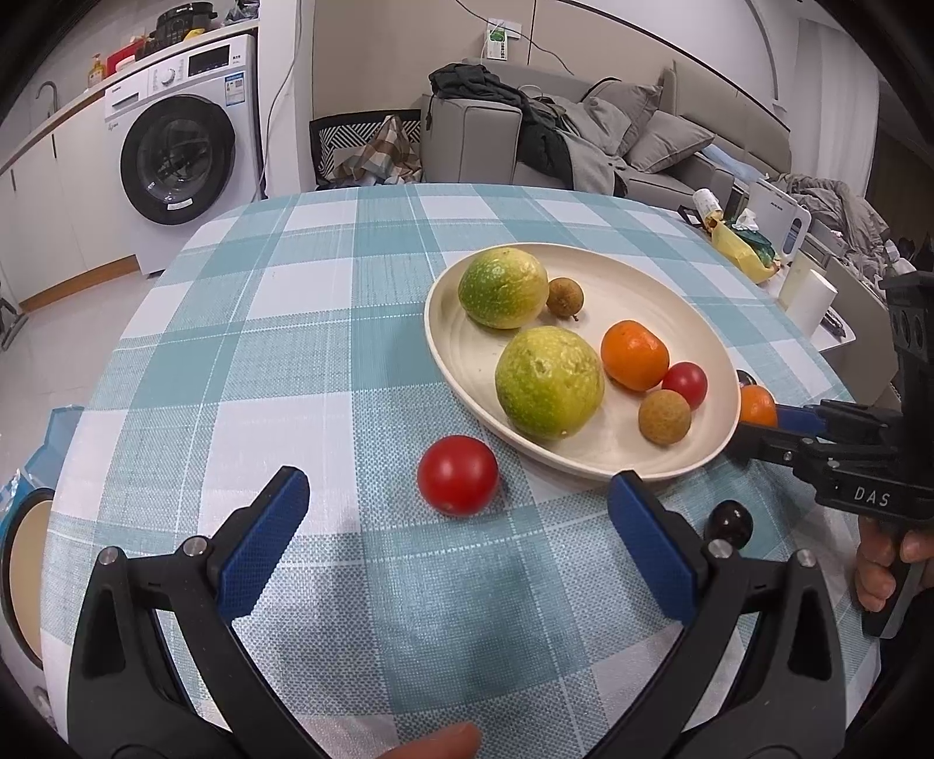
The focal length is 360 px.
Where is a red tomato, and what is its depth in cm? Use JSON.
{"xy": [457, 474], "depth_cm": 13.2}
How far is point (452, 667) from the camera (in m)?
0.097
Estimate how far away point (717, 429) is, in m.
0.169
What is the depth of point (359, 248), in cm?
32.2
